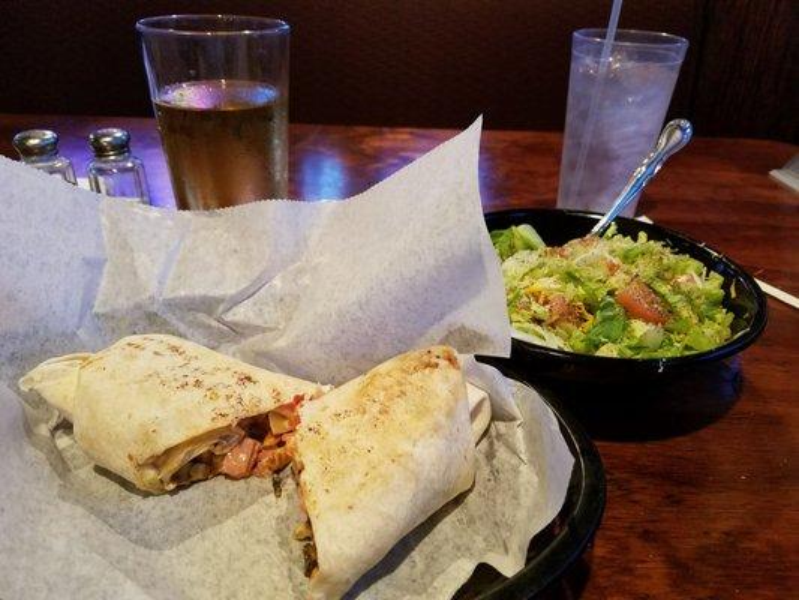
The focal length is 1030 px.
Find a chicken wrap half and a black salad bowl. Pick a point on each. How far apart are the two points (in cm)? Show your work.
Chicken wrap half: pixel (173, 410), depth ~ 49.4 cm
Black salad bowl: pixel (628, 368), depth ~ 50.5 cm
Difference in the image plane ~ 22.2 cm
Depth difference = 50.5 - 49.4 = 1.1 cm
Total distance = sqrt(difference in the image plane**2 + depth difference**2) = sqrt(22.2**2 + 1.1**2) = 22.2 cm
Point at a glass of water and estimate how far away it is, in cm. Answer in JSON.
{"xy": [613, 111], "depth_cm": 71.2}
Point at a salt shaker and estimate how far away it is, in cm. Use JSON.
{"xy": [116, 167], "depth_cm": 67.9}
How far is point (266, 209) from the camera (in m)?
0.556
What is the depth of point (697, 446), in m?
0.522
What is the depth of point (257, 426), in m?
0.524
